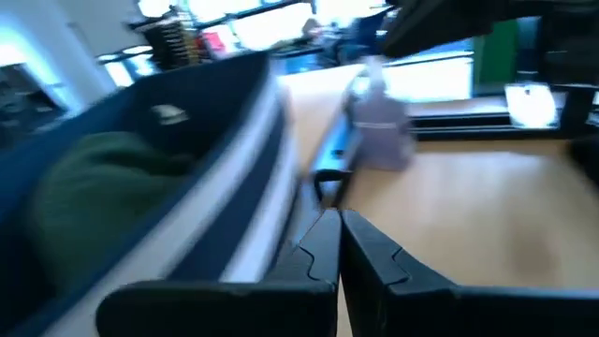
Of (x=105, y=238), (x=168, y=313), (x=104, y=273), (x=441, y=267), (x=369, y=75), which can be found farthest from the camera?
(x=369, y=75)

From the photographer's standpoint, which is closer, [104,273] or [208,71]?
[104,273]

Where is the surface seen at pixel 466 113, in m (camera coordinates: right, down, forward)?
(0.338, -0.118, 0.619)

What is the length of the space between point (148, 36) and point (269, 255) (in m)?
2.278

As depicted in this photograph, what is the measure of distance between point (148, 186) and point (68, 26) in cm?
430.5

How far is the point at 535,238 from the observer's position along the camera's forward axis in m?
0.384

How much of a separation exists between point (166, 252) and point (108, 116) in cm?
30.9

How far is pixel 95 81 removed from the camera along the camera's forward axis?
370.5cm

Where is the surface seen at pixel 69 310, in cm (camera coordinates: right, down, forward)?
(-10.9, 6.5, 14.0)

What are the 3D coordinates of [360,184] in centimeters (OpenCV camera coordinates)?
(10.9, 2.5, 56.4)

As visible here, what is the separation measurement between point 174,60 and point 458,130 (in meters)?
2.101

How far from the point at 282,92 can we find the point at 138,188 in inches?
7.68

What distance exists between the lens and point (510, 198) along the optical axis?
17.50 inches

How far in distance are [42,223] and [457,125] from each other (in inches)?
25.87

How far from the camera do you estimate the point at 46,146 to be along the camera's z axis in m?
0.336

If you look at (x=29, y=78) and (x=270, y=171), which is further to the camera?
(x=29, y=78)

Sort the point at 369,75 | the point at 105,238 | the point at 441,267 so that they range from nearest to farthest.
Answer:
the point at 105,238 → the point at 441,267 → the point at 369,75

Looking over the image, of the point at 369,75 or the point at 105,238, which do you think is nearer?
the point at 105,238

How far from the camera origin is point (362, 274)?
0.072 m

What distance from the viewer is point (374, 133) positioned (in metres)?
0.546

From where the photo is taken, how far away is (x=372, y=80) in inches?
19.79

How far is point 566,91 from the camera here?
0.490m

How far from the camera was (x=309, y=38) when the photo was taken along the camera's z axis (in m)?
1.879
